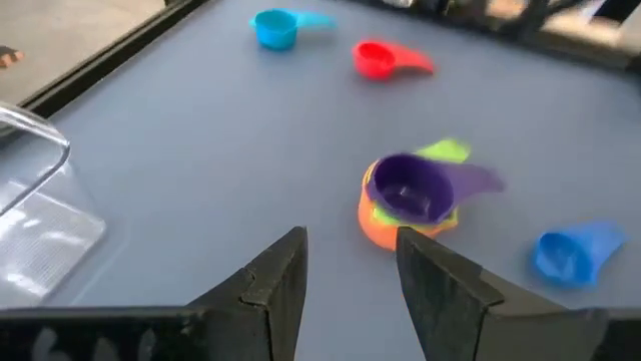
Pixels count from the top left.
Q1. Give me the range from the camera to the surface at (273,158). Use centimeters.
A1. The surface at (273,158) sits about 36.1 centimeters away.

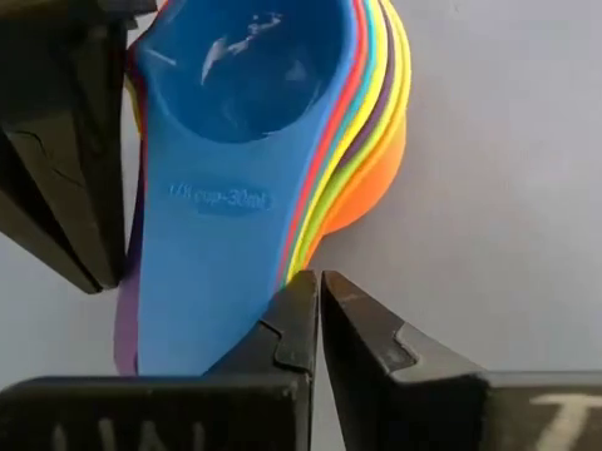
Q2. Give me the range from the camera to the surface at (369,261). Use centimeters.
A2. The surface at (369,261) sits about 17.1 centimeters away.

